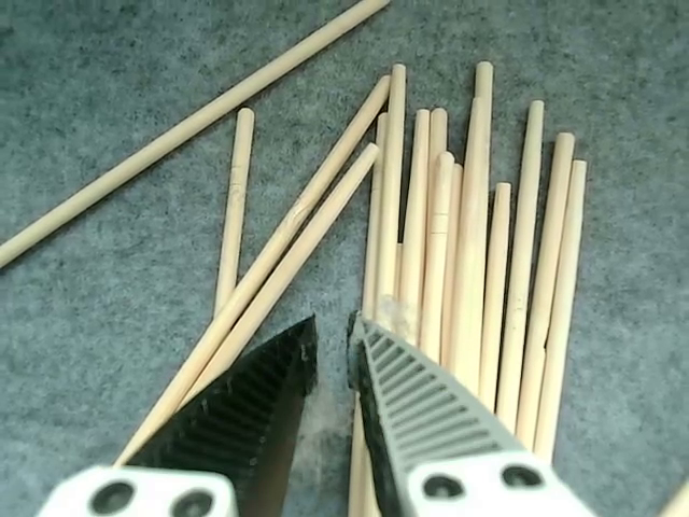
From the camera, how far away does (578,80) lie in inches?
6.06

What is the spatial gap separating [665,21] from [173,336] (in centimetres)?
18.3

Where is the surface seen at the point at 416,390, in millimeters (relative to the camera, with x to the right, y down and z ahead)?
(16, 29, 101)

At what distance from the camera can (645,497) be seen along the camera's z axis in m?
0.143

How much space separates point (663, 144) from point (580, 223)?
38mm

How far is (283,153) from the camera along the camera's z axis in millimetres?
152

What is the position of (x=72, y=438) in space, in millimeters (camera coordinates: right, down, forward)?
(-76, 53, 140)

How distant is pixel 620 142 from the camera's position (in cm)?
15.2

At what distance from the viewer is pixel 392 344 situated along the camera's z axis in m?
0.118

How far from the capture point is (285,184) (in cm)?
15.1

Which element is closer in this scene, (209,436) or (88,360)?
(209,436)

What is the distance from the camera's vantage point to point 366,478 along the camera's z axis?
137mm

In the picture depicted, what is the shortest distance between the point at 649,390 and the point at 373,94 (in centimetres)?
12.1

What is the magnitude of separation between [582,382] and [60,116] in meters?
0.177

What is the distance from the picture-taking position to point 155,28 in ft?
0.509

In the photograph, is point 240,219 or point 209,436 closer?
point 209,436

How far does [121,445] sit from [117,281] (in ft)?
0.154

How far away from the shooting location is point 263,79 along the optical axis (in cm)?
15.2

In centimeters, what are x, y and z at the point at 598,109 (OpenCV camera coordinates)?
(8.1, -4.4, 15.3)

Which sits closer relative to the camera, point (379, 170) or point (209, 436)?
point (209, 436)
